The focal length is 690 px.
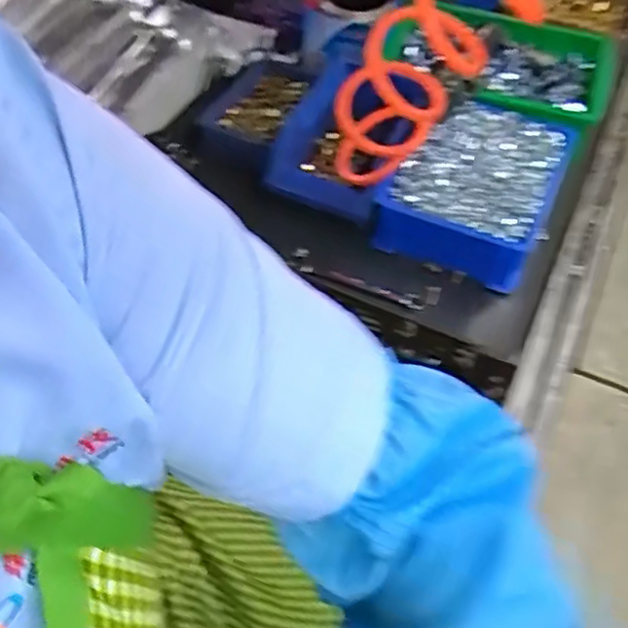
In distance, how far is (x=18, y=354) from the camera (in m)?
0.20

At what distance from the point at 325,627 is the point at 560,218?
1.513 feet

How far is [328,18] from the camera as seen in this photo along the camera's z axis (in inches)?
30.76

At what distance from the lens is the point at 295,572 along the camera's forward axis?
0.61m

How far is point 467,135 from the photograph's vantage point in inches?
26.40

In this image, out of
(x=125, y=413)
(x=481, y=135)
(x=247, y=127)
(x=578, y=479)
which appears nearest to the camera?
(x=125, y=413)

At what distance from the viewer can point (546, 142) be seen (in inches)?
27.15

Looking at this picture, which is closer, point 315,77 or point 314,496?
point 314,496

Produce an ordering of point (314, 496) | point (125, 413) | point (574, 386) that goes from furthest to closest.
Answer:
point (574, 386)
point (314, 496)
point (125, 413)

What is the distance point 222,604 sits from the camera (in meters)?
0.57

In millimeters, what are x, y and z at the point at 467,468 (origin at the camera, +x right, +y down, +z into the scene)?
(64, 64, 283)

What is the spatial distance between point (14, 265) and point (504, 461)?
0.21m

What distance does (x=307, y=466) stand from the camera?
0.863 feet

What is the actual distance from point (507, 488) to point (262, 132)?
571mm

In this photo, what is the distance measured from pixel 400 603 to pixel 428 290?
39.5cm

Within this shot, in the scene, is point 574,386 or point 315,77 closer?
point 574,386

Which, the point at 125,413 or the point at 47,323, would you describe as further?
the point at 125,413

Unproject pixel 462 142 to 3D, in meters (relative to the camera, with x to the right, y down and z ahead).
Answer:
(0.145, -0.167, 0.665)

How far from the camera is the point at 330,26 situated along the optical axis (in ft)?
2.56

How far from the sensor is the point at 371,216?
65.4 centimetres

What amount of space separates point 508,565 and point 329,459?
0.270 feet

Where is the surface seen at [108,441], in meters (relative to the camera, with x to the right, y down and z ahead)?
(-0.069, 0.043, 0.232)
